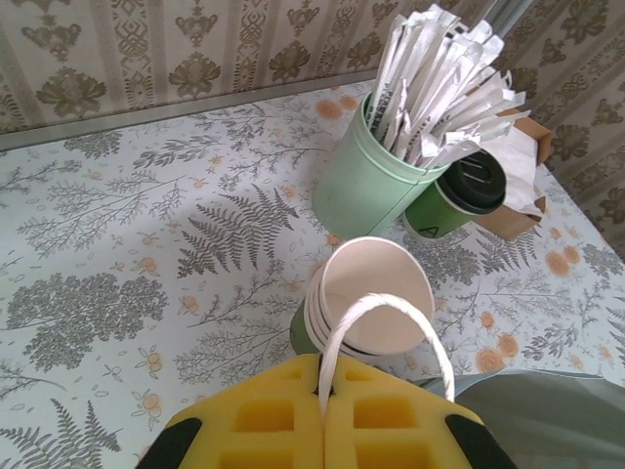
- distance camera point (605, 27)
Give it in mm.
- 587 mm
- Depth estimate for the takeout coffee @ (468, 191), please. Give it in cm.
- 40.1 cm
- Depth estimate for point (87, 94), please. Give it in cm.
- 43.5 cm
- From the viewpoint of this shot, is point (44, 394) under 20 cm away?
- Nope
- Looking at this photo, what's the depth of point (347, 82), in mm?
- 623 mm
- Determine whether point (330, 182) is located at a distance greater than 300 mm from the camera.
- Yep
